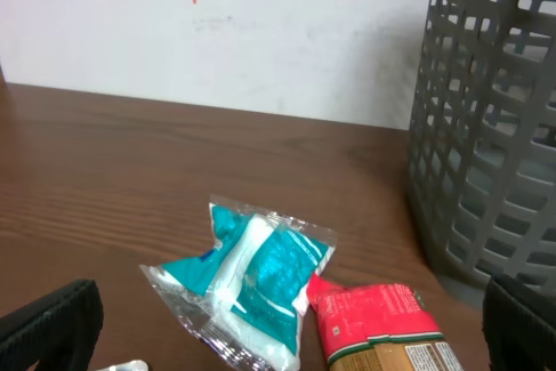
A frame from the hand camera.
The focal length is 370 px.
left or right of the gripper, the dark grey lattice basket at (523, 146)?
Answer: The answer is right.
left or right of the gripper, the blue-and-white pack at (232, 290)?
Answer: The answer is left.
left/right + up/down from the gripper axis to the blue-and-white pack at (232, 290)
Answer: Move 2.7cm to the left and 9.4cm down.
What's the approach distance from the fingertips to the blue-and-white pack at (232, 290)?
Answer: About 10.2cm, forward only.
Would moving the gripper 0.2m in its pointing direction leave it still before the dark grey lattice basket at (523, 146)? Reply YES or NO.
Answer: NO
